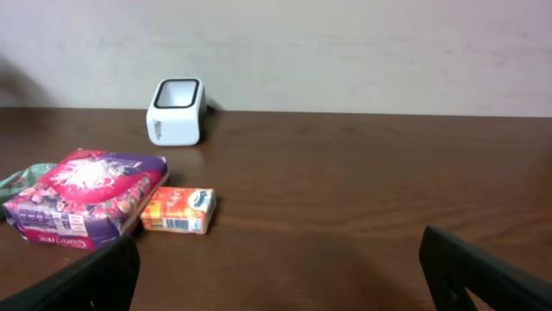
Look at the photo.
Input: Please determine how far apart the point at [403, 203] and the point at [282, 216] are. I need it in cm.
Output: The real-world distance between the point at [403, 203] and the point at [282, 216] is approximately 15.4 cm.
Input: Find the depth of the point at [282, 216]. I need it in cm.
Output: The distance between the camera and the point at [282, 216] comes out to 33.8 cm.
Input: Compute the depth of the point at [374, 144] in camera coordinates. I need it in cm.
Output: In camera coordinates, the point at [374, 144] has a depth of 47.8 cm.
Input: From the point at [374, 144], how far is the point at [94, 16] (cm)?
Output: The distance separating the point at [374, 144] and the point at [94, 16] is roughly 58.3 cm.
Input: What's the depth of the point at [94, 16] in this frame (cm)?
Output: From the viewpoint of this photo, the point at [94, 16] is 54.0 cm away.
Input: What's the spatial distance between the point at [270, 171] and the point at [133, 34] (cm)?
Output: distance from the point at [270, 171] to the point at [133, 34] is roughly 40.1 cm
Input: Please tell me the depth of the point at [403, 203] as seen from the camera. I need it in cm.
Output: The range from the camera to the point at [403, 203] is 35.2 cm.
